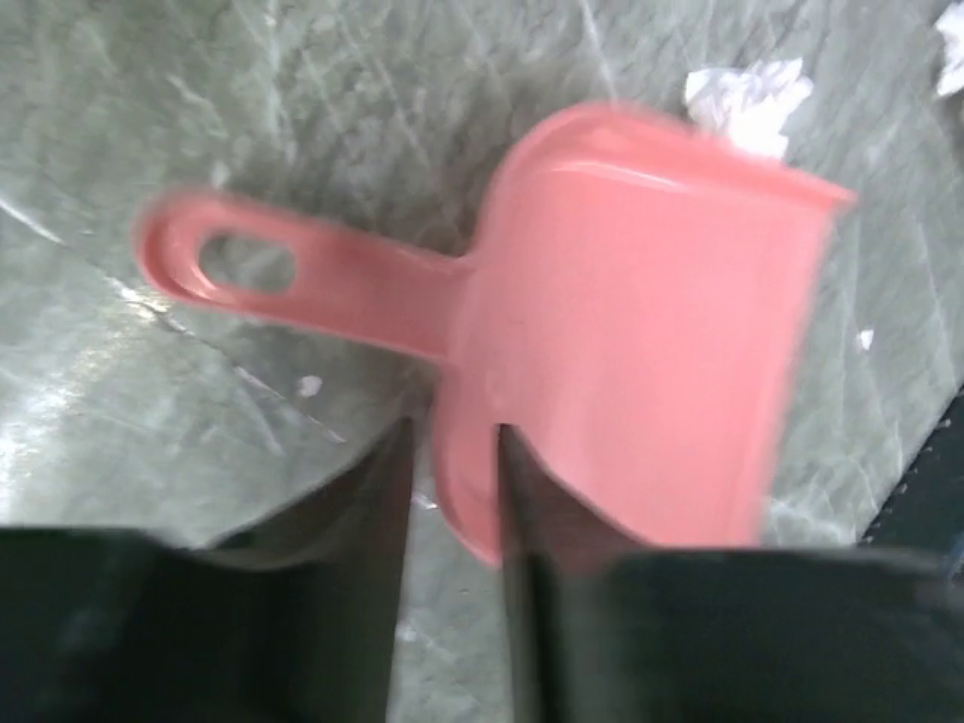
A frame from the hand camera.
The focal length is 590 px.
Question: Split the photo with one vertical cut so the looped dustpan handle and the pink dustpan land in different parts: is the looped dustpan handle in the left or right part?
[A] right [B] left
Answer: [B]

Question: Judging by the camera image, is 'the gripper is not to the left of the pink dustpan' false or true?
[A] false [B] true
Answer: [A]

